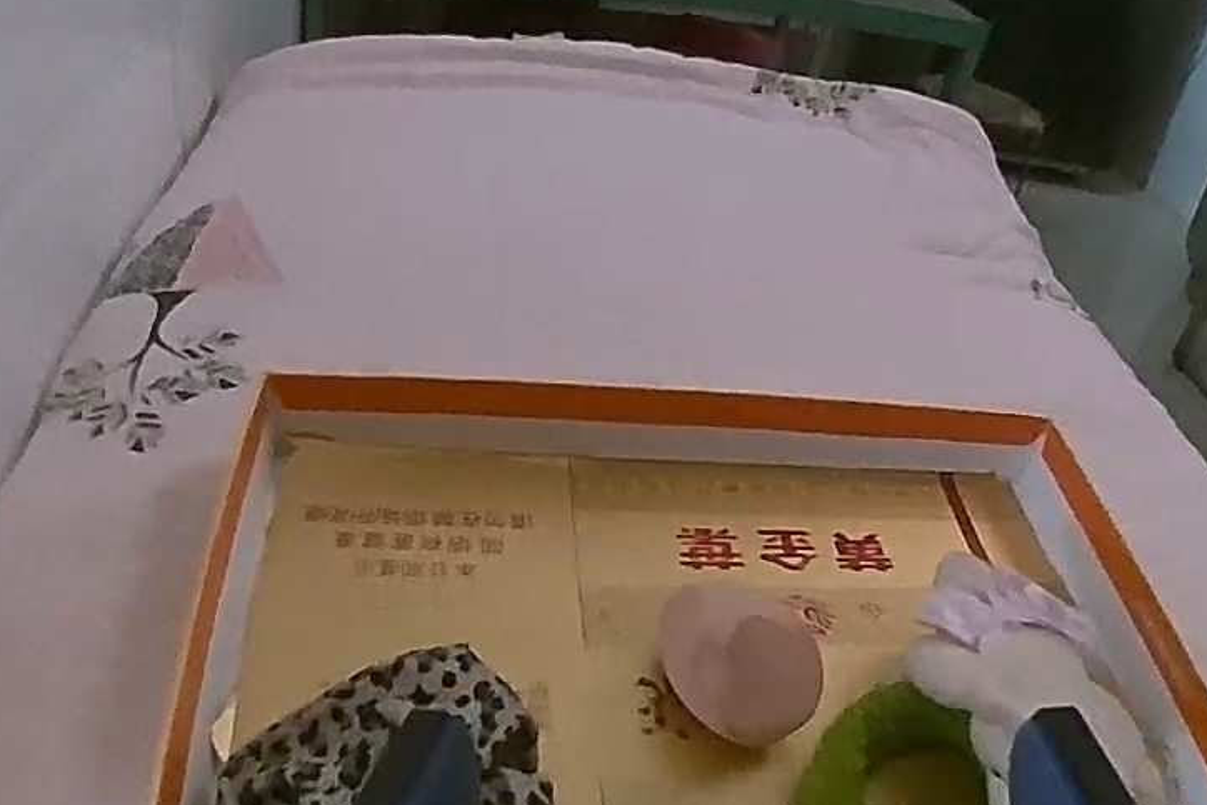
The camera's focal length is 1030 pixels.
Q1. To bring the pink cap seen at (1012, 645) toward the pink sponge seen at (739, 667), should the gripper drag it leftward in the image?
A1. yes

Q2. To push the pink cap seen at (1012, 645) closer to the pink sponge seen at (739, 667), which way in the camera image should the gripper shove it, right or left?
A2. left

